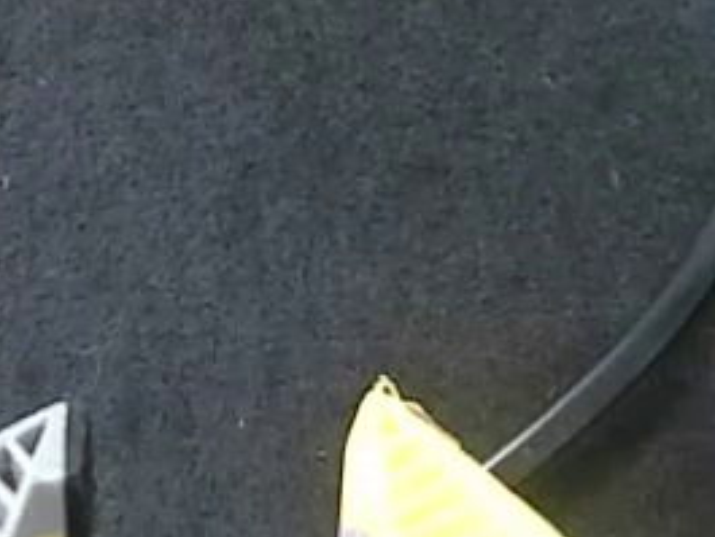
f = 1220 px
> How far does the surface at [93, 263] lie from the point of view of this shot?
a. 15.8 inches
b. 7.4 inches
b
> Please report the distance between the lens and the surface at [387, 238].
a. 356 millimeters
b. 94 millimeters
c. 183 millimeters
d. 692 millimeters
c
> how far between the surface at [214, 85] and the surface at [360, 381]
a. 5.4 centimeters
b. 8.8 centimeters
a
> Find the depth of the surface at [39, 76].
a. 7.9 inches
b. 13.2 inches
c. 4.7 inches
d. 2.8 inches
a
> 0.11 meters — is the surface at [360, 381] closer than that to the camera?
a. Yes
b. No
b
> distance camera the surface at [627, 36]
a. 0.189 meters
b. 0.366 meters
a
